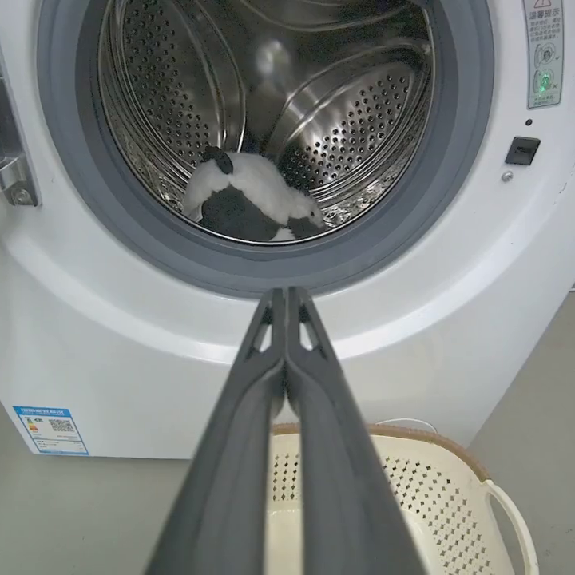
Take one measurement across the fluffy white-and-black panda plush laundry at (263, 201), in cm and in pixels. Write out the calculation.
Real size ≈ 19.7 cm
Edges: (189, 179), (323, 220)
Size in the image = sqrt((323 - 189)^2 + (220 - 179)^2) = 140 px
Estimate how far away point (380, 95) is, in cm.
64.4
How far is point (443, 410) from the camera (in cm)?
48.0
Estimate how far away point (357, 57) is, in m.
0.61
